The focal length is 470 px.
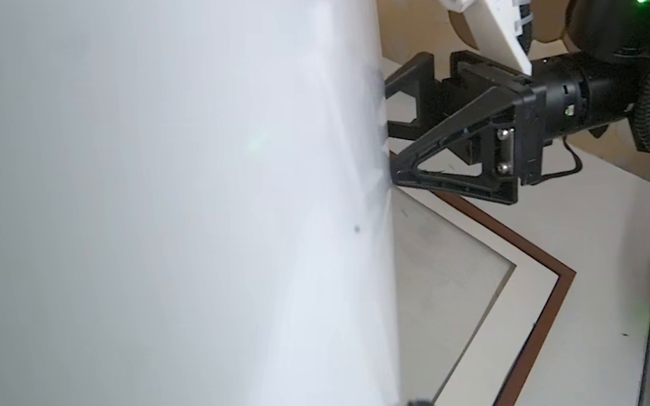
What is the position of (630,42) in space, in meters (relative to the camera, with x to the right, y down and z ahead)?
(0.190, -0.094, 0.256)

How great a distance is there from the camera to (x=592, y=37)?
0.877ft

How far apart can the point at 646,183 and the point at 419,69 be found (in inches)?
22.40

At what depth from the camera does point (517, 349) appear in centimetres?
51.7

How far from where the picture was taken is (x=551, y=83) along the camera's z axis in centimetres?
27.4

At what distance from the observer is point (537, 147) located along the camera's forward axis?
0.26m

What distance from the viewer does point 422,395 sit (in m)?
0.50

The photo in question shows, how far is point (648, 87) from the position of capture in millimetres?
265

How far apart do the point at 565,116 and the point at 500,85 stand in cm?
5.7

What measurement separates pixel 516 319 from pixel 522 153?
1.121 ft

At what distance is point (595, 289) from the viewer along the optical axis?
56.3 centimetres

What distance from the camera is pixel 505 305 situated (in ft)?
1.80

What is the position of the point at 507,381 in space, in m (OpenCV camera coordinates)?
(0.201, 0.182, 0.499)

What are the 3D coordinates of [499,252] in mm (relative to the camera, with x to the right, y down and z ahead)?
(233, 61, 595)

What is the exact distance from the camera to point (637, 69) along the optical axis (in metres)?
0.27
